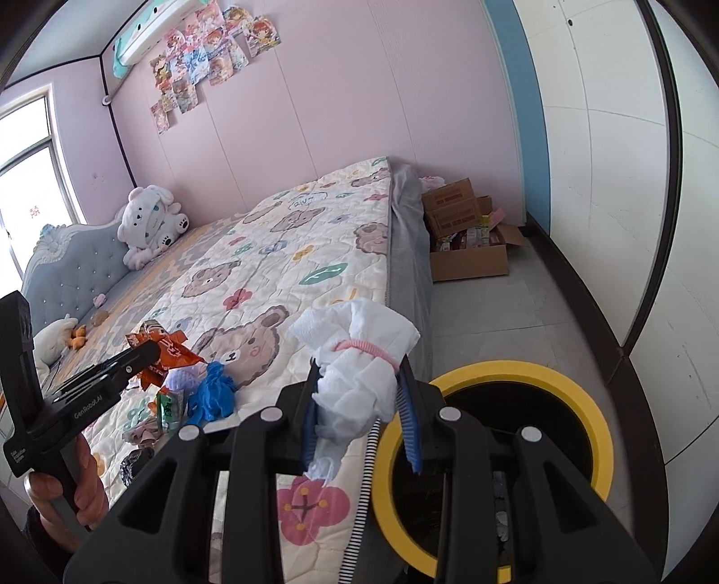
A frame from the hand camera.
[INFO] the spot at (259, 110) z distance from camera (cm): 136
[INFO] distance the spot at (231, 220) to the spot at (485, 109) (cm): 168
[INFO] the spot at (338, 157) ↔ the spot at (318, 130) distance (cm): 21
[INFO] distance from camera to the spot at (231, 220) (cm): 163
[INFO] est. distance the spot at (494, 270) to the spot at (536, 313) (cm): 35
